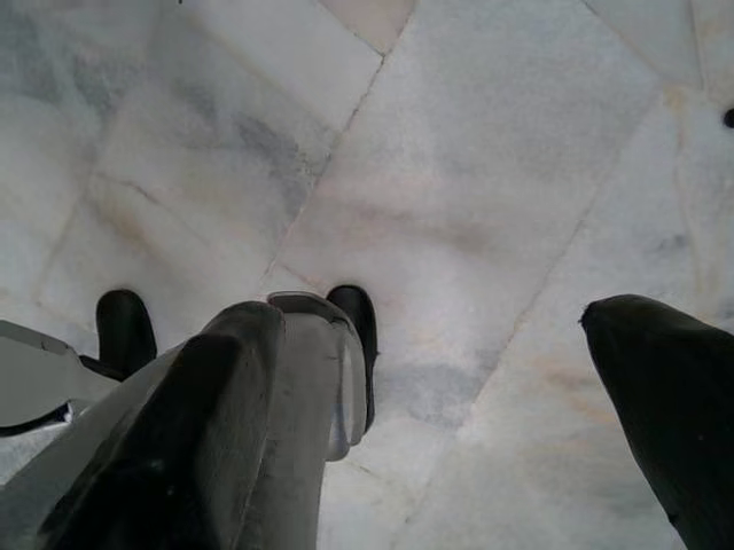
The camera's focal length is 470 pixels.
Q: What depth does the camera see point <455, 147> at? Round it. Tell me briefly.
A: About 60 cm from the camera.
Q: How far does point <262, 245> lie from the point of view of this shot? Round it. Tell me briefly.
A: About 62 cm.
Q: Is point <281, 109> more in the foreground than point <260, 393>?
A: nope
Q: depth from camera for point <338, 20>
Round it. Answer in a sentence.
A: It's 60 cm away.
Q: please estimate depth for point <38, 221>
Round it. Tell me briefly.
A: Close to 63 cm.
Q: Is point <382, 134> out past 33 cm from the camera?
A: yep
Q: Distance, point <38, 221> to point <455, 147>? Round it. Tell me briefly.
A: Just about 58 cm.
